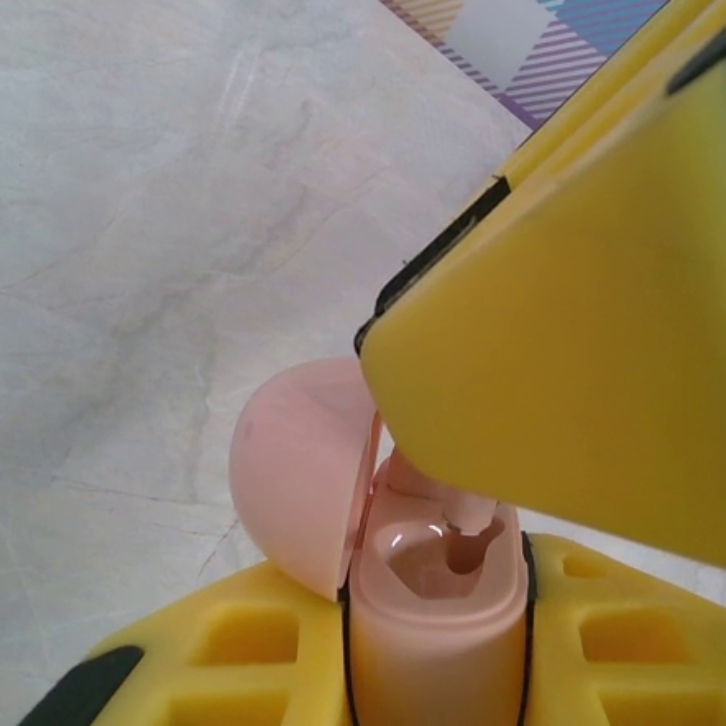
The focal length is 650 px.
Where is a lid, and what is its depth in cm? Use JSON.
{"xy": [304, 445], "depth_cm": 6.9}
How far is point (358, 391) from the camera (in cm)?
7.7
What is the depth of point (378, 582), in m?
0.067
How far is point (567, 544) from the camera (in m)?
0.082
